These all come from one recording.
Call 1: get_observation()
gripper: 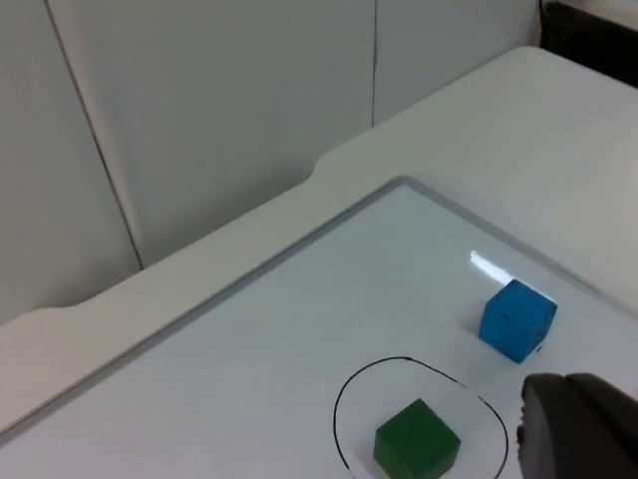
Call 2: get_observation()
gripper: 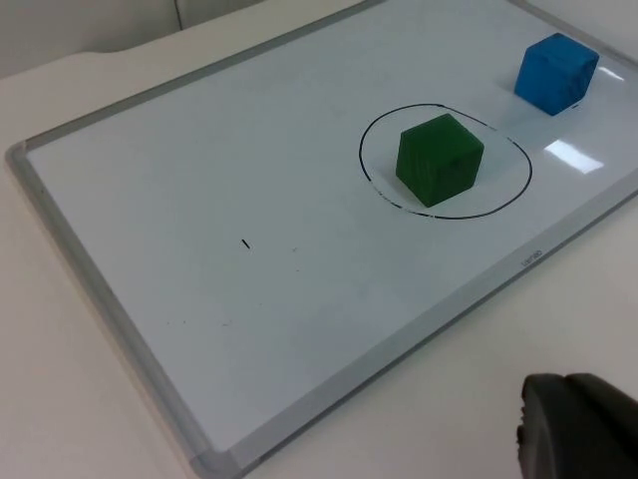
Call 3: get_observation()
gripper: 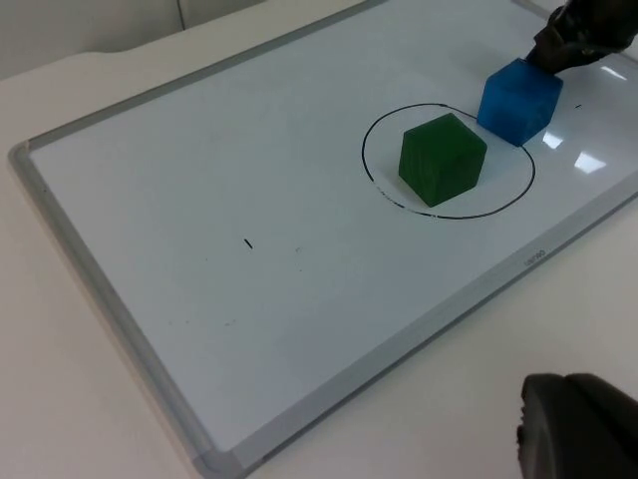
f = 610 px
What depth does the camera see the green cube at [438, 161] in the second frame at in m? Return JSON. {"answer_m": 0.484}
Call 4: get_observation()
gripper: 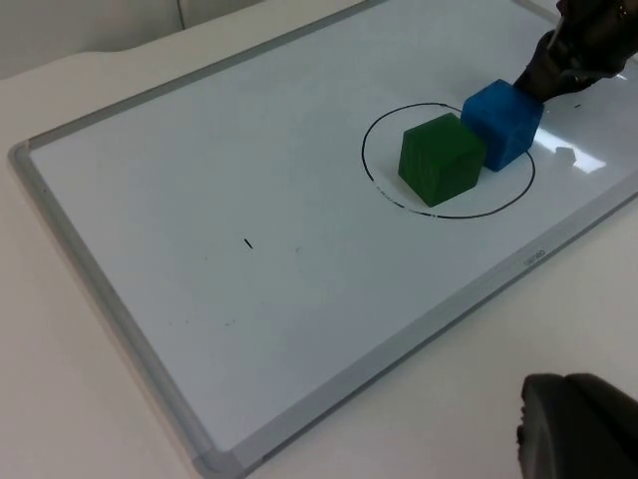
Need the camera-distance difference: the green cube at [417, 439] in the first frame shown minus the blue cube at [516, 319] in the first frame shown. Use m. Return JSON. {"answer_m": -0.084}
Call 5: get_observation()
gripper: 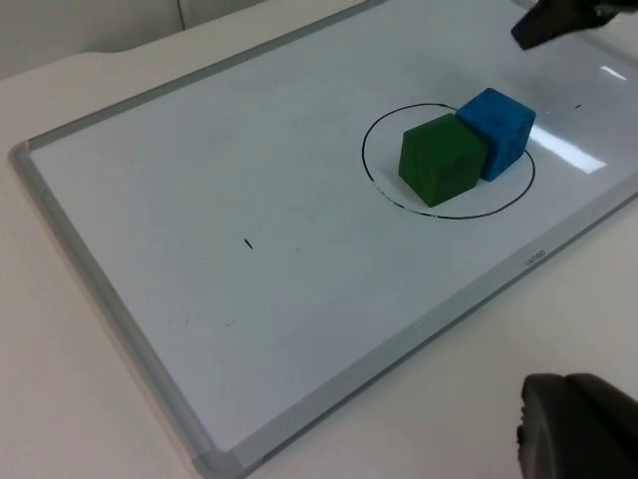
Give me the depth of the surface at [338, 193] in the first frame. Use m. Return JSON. {"answer_m": 0.801}
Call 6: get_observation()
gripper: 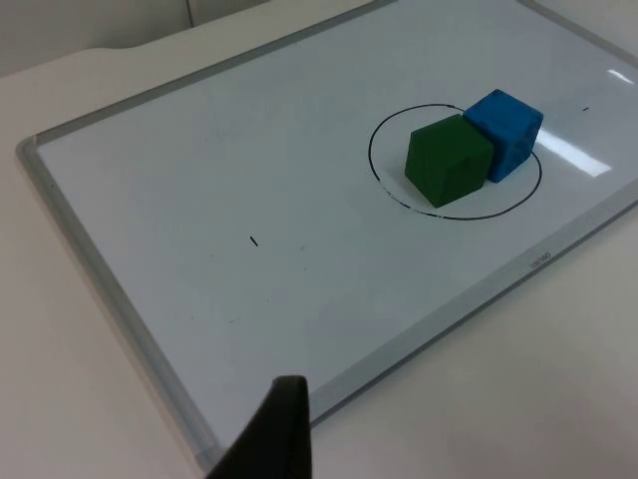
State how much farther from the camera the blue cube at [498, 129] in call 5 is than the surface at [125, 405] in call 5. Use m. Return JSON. {"answer_m": 0.093}
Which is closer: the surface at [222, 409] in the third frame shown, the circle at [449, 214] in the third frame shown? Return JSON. {"answer": "surface at [222, 409] in the third frame shown"}
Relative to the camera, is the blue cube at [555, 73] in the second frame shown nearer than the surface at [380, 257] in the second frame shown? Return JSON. {"answer": false}
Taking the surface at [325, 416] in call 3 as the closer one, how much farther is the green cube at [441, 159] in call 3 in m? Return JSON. {"answer_m": 0.082}
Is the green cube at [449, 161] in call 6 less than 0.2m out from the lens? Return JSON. {"answer": false}
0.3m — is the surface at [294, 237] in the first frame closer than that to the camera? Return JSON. {"answer": false}
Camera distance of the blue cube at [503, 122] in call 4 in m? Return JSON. {"answer_m": 0.508}
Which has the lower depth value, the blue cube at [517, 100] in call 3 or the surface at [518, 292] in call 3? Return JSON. {"answer": "surface at [518, 292] in call 3"}
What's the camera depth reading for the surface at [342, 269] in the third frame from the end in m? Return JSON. {"answer_m": 0.479}
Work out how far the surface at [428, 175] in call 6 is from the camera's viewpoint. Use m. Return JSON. {"answer_m": 0.505}
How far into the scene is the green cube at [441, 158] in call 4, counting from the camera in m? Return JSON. {"answer_m": 0.485}
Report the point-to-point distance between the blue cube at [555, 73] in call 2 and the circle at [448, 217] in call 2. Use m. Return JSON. {"answer_m": 0.181}
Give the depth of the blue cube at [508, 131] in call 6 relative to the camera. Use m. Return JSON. {"answer_m": 0.504}
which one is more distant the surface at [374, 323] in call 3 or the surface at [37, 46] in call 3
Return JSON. {"answer": "surface at [37, 46] in call 3"}
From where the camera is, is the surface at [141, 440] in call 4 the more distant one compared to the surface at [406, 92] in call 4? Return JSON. {"answer": false}
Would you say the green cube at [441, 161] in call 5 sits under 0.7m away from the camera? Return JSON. {"answer": true}
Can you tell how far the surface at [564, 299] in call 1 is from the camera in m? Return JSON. {"answer_m": 0.657}
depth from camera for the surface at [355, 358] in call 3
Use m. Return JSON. {"answer_m": 0.429}
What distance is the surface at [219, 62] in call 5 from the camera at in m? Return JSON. {"answer_m": 0.666}
